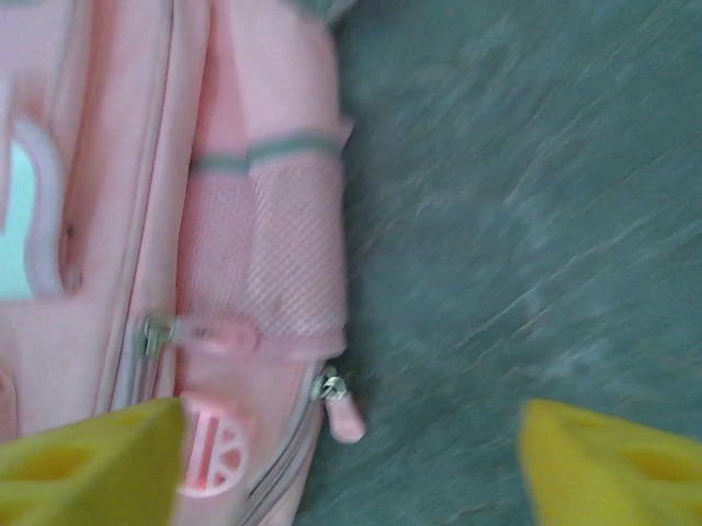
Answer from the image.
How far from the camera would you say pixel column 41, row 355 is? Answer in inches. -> Close to 5.9 inches.
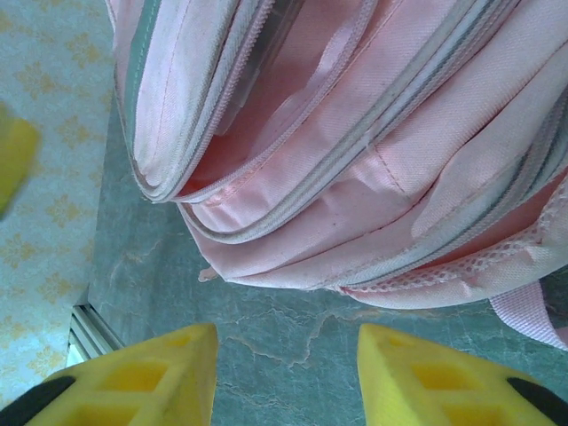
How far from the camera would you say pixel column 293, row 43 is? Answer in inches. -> Close to 5.5 inches.
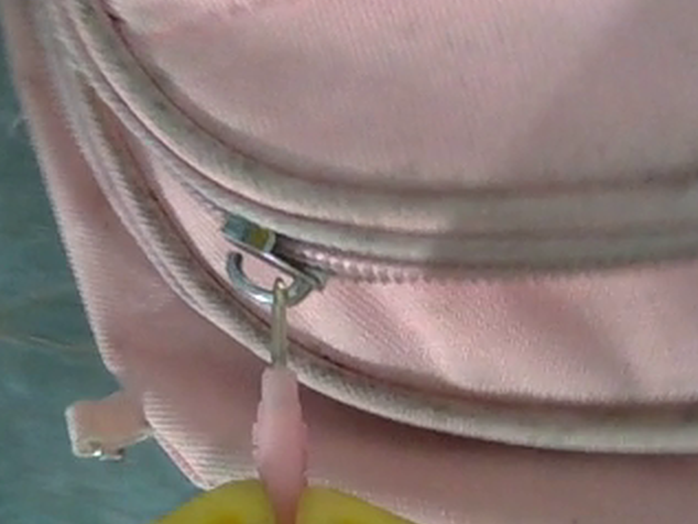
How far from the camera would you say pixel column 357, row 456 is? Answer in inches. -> Close to 5.6 inches.
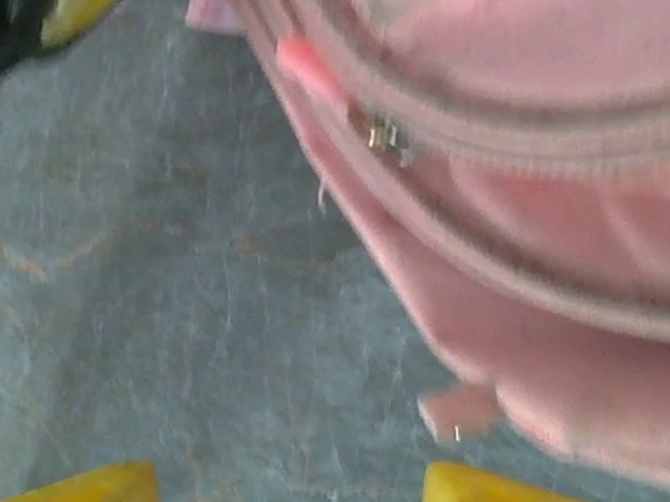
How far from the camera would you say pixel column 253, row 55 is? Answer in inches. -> Close to 10.6 inches.
